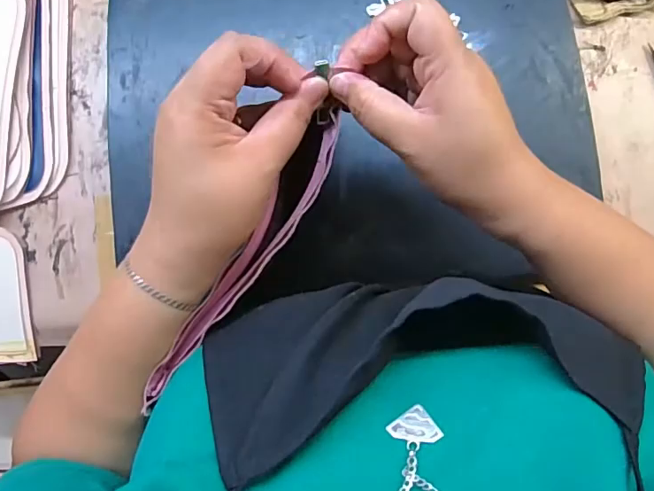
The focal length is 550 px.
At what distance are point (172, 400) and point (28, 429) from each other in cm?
12.1

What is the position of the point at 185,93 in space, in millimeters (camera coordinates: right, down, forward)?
(-68, -74, 251)

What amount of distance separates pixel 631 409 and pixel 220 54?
0.842 feet

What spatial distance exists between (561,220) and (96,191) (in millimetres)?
373

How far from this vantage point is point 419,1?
0.248m

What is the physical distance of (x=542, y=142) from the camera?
417 mm

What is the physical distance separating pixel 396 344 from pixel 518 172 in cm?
10.9

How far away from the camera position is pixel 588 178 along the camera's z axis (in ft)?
1.343

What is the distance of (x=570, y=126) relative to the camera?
0.408 metres

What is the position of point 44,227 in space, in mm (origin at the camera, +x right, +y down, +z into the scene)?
(-257, -18, 449)

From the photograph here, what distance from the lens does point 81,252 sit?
1.475ft

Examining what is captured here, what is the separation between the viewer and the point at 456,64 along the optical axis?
9.94 inches

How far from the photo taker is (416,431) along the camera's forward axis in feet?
0.735

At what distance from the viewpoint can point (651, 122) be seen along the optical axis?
43.1 cm

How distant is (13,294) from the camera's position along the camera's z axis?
44.4cm

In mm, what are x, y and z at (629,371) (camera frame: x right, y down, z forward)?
(149, 61, 235)
